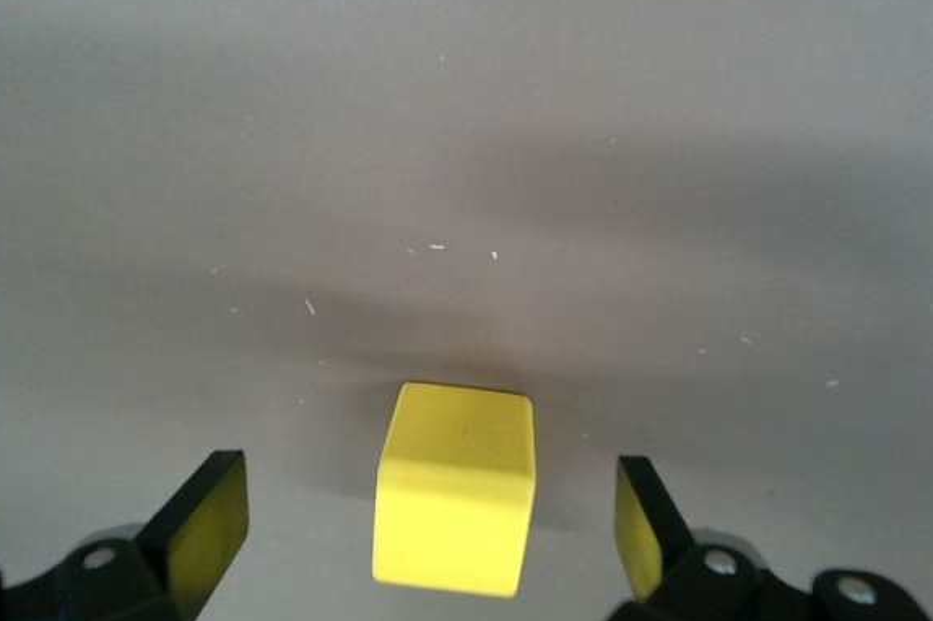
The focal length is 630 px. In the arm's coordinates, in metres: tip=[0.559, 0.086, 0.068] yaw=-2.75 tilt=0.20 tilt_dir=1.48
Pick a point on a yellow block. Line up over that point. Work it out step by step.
Yellow block: pixel (459, 459)
Where the gripper would land: (465, 346)
Error right in the image ≈ 0.003 m
Error up in the image ≈ -0.017 m
Image right, in the arm's axes = (cos(yaw), sin(yaw)) = (cos(-2.75), sin(-2.75)) = (-0.924, -0.382)
Image up, in the arm's axes = (-sin(yaw), cos(yaw)) = (0.382, -0.924)
Move = error right × image right + error up × image up = 0.003 × (-0.924, -0.382) + (-0.017) × (0.382, -0.924) = (-0.009, 0.015) m
New position = tip + move = (0.559, 0.086) + (-0.009, 0.015) = (0.550, 0.101) m
Length of the move = √((-0.009)² + 0.015²) = 0.017 m
Already lined up (within 0.02 m)? 0.017 < 0.02, so yes
